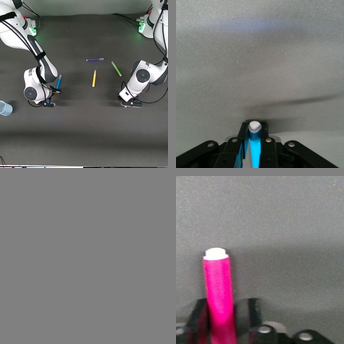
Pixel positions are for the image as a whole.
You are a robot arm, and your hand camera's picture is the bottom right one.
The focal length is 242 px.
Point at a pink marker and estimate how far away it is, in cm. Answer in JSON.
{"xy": [219, 297], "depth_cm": 14.3}
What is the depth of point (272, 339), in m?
0.109
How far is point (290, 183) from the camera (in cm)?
15.6
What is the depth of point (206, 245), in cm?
15.5
